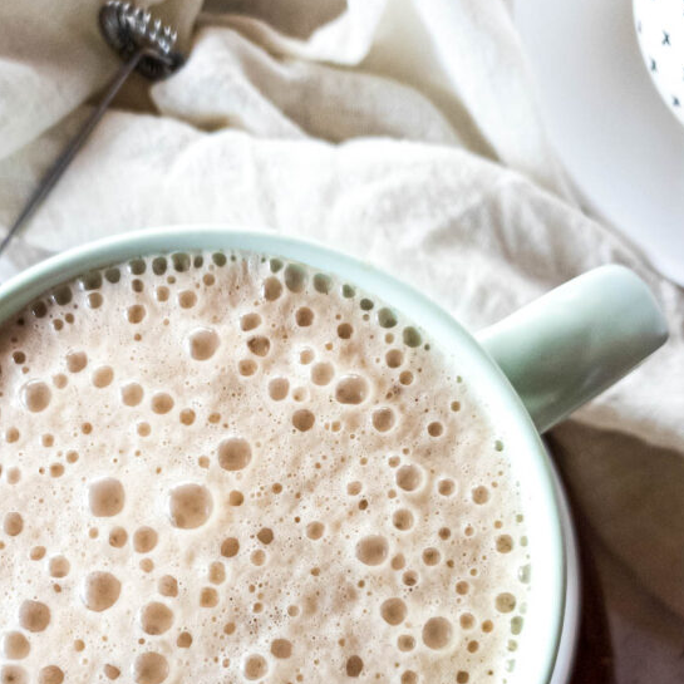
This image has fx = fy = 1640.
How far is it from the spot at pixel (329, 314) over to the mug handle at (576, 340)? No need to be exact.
34 mm

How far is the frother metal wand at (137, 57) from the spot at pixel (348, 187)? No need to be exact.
44 mm

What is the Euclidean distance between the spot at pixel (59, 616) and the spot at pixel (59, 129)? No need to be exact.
94 mm

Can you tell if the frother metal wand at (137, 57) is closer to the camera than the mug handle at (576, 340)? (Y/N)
N

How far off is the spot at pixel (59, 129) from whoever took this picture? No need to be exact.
273 mm

